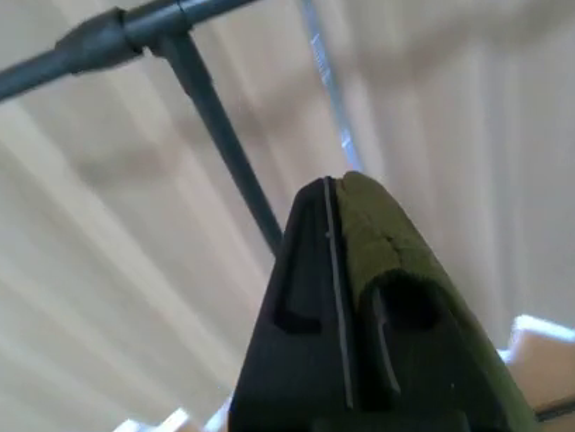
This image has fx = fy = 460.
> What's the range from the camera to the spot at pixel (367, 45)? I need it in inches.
22.6
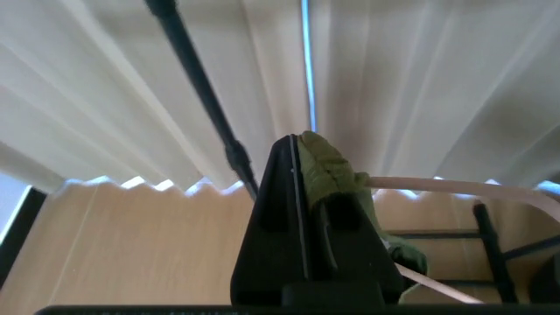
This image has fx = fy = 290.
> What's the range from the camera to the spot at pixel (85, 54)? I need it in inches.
25.1
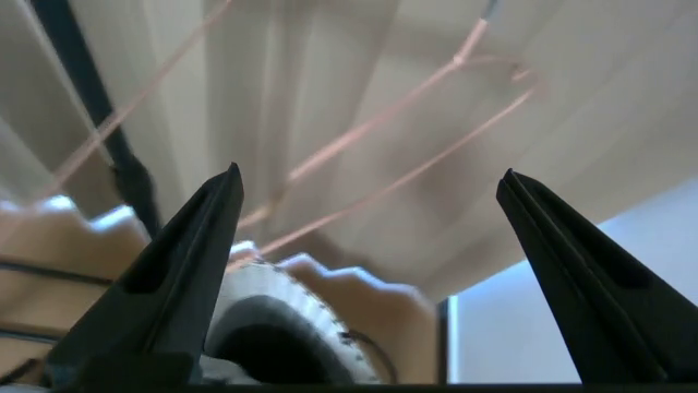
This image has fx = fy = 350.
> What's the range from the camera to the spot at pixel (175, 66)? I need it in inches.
20.6
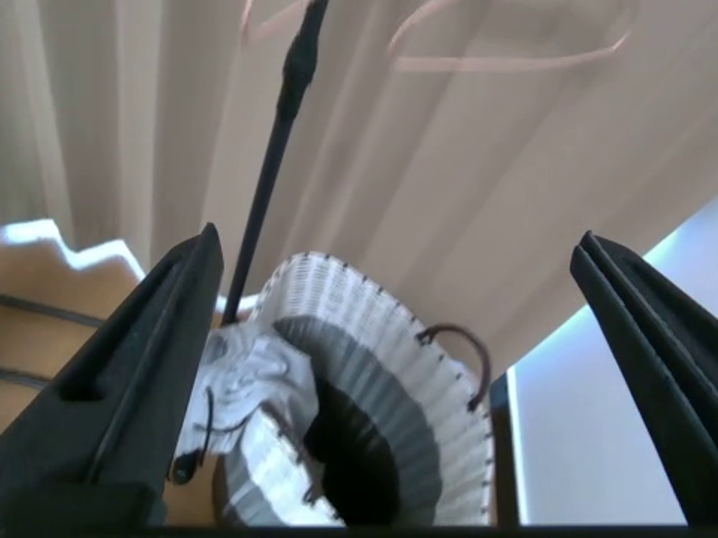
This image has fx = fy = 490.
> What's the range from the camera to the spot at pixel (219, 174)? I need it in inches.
37.9
